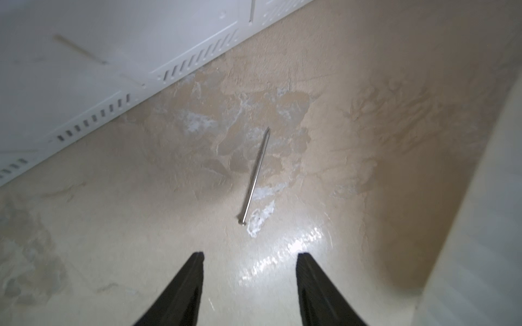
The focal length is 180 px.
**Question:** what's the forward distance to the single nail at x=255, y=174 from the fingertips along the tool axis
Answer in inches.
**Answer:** 2.5

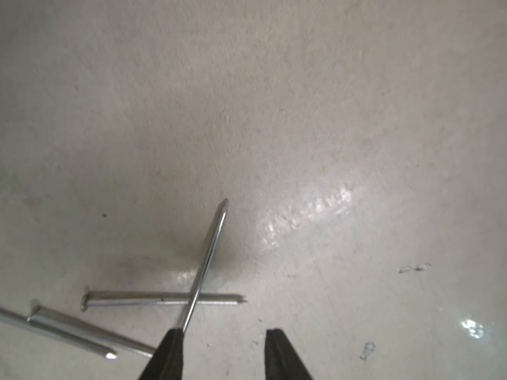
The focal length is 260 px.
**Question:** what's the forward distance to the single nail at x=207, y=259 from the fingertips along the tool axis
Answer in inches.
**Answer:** 1.2

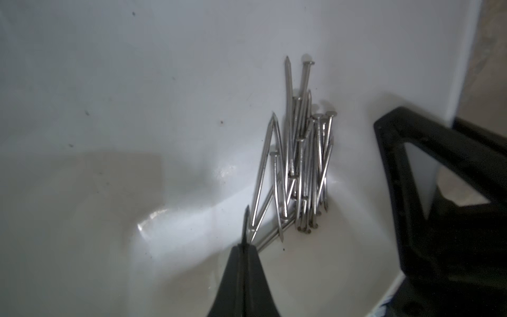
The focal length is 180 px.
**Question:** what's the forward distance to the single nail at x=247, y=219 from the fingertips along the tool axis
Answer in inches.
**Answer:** 1.6

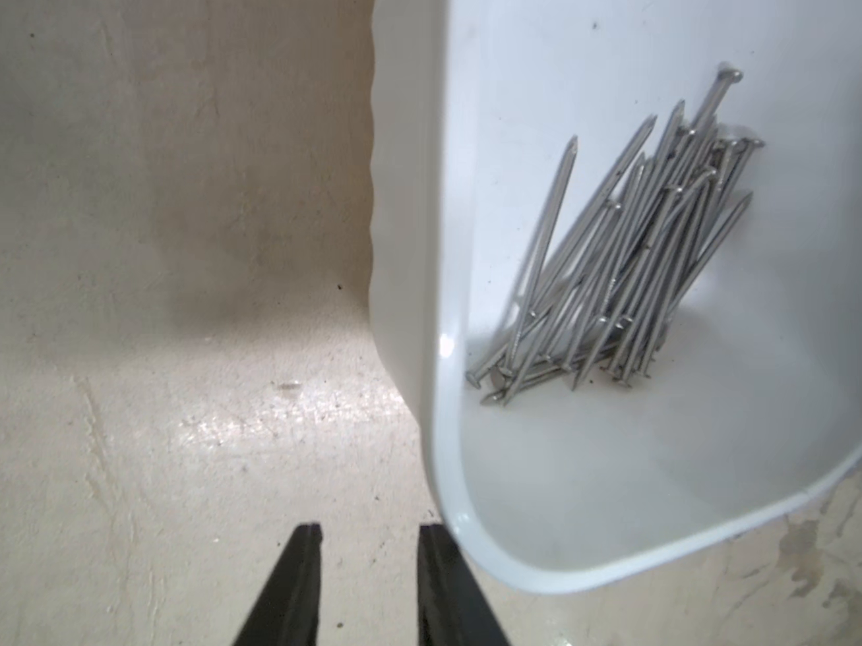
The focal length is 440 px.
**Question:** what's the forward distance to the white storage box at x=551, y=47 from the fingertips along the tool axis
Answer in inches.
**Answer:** 4.1

